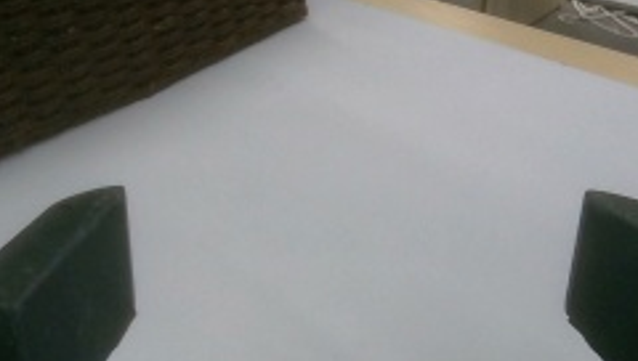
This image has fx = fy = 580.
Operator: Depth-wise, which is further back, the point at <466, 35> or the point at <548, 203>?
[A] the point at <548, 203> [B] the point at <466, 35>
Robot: B
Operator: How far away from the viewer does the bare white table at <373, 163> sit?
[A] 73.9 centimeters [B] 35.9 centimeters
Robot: B
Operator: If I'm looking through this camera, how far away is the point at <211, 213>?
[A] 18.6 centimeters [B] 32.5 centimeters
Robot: B
